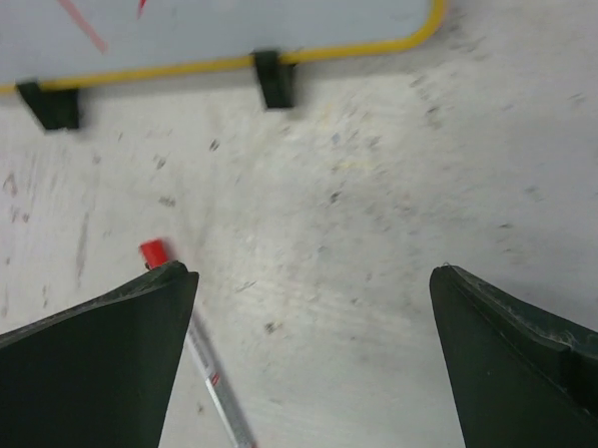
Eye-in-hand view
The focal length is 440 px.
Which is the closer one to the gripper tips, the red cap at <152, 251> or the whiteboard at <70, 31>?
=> the red cap
